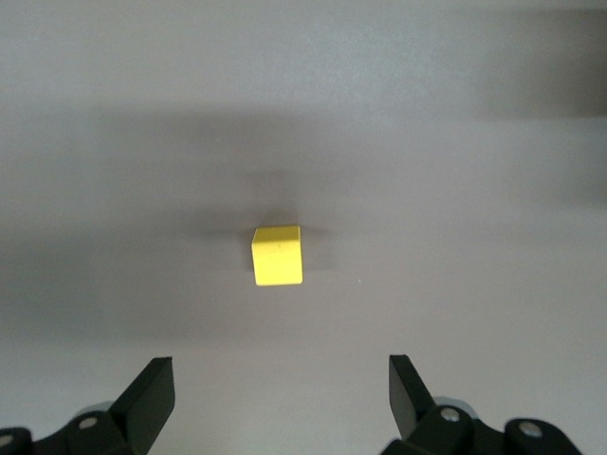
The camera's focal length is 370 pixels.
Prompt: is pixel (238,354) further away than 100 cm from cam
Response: nope

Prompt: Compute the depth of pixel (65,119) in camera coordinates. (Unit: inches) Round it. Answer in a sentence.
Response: From the viewpoint of this photo, pixel (65,119) is 15 in away.

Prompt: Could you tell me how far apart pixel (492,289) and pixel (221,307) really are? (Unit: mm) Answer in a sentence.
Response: The straight-line distance between pixel (492,289) and pixel (221,307) is 336 mm.

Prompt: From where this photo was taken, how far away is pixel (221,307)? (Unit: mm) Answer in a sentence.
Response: Pixel (221,307) appears at a camera distance of 452 mm.

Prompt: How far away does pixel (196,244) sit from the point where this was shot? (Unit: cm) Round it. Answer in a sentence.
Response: Pixel (196,244) sits 42 cm from the camera.

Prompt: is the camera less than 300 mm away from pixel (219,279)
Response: nope

